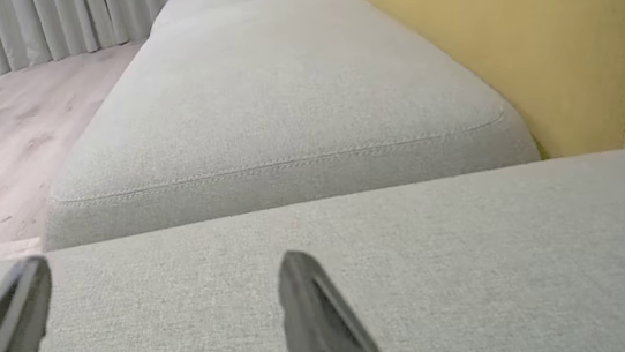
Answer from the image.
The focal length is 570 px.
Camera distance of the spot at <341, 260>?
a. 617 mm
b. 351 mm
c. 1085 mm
b.
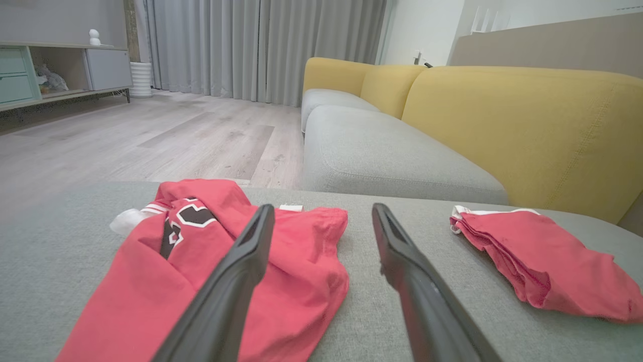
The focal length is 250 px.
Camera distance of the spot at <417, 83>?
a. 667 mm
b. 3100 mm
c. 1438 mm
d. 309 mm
c.
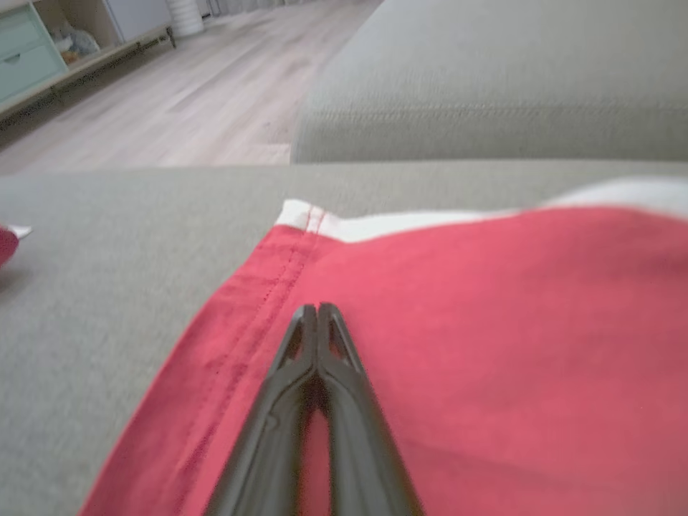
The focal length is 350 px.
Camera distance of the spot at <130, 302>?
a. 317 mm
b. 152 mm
b.
